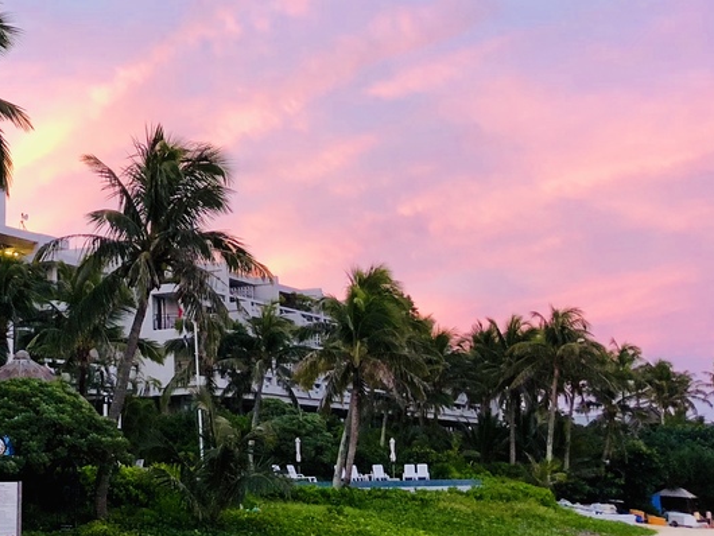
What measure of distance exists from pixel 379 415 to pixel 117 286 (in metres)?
39.4

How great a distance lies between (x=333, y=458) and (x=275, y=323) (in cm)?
654

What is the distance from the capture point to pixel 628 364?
253 feet

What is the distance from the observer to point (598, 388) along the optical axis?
207 feet

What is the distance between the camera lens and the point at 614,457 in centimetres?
6219

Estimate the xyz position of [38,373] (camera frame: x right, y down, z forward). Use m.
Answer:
(-7.47, 2.52, 25.95)

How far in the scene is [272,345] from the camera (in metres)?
53.6

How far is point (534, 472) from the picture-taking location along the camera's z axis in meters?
54.4

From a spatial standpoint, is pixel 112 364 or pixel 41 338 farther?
pixel 112 364

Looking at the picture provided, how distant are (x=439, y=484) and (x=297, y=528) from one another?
80.5 feet

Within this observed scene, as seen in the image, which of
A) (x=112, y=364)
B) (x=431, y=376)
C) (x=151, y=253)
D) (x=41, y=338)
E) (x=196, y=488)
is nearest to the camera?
(x=196, y=488)

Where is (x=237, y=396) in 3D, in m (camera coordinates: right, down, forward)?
(-6.21, 6.55, 58.45)

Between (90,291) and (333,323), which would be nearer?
(90,291)

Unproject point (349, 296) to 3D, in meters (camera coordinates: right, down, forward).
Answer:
(-0.35, 1.00, 41.24)

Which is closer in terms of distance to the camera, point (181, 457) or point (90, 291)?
point (181, 457)

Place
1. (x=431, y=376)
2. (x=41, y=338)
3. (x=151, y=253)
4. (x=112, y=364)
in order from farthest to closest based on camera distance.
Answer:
(x=431, y=376) → (x=112, y=364) → (x=41, y=338) → (x=151, y=253)

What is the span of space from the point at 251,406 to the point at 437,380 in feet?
37.1

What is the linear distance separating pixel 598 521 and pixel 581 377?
17.9 metres

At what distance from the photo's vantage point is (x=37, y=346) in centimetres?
3916

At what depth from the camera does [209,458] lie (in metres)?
24.0

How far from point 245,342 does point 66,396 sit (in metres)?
31.4

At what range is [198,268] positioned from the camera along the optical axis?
30.2 metres

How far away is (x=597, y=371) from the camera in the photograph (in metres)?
61.9
